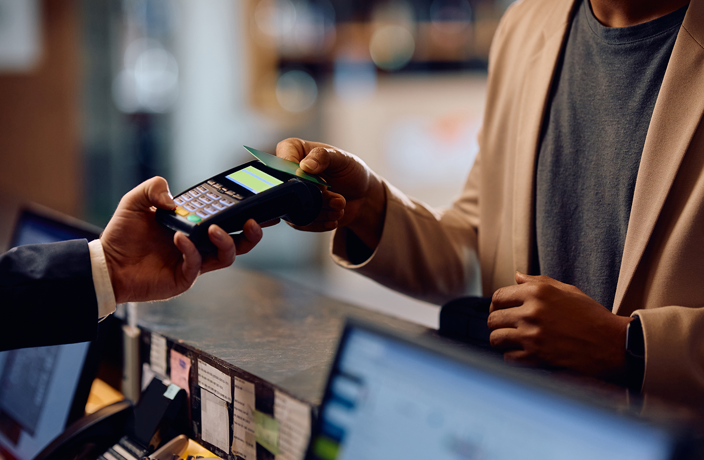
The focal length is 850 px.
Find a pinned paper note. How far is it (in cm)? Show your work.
Pixel: (214, 420)
Endpoints: (207, 390), (224, 451)
Apparent size = √((224 - 207)² + (451 - 390)²) = 63 px
Physical size ≈ 5.8 cm
Depth = focal length × physical size / apparent size = 850 × 5.8 / 63 = 78.3 cm
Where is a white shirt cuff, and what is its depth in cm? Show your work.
Pixel: (101, 279)
Endpoints: (94, 239), (107, 315)
Apparent size = √((107 - 94)² + (315 - 239)²) = 77 px
Physical size ≈ 7.0 cm
Depth = focal length × physical size / apparent size = 850 × 7.0 / 77 = 77.3 cm
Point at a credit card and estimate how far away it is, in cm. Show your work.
Pixel: (284, 165)
Endpoints: (242, 146), (330, 186)
Apparent size = √((330 - 242)² + (186 - 146)²) = 97 px
Physical size ≈ 9.3 cm
Depth = focal length × physical size / apparent size = 850 × 9.3 / 97 = 81.5 cm
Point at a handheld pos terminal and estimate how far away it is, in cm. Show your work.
Pixel: (245, 199)
Endpoints: (156, 220), (323, 180)
Apparent size = √((323 - 156)² + (220 - 180)²) = 172 px
Physical size ≈ 16.0 cm
Depth = focal length × physical size / apparent size = 850 × 16.0 / 172 = 79.1 cm
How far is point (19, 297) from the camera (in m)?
0.744
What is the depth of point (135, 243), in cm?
80.3
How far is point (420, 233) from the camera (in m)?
1.005
